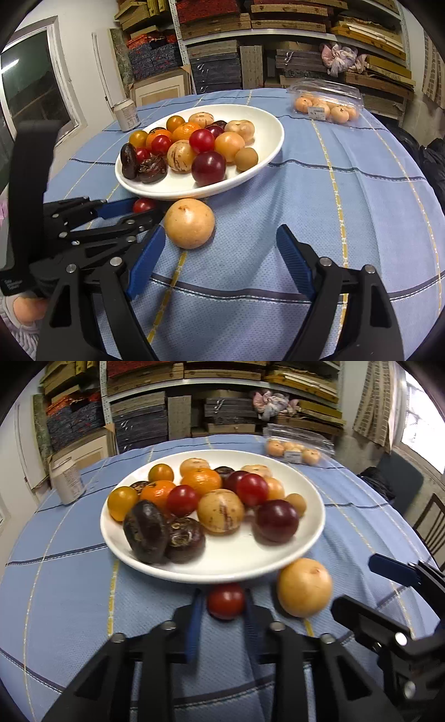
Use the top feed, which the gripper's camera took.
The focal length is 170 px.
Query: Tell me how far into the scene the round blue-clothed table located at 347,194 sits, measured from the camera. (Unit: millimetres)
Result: 159 millimetres or so.
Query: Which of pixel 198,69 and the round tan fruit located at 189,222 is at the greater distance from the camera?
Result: That would be pixel 198,69.
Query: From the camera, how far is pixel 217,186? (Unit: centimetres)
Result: Looks like 15.2 centimetres.
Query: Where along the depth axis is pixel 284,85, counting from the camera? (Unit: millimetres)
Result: Close to 1026 millimetres.
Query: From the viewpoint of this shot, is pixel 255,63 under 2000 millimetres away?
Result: yes
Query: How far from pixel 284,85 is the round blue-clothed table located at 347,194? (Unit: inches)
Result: approx 46.3 inches
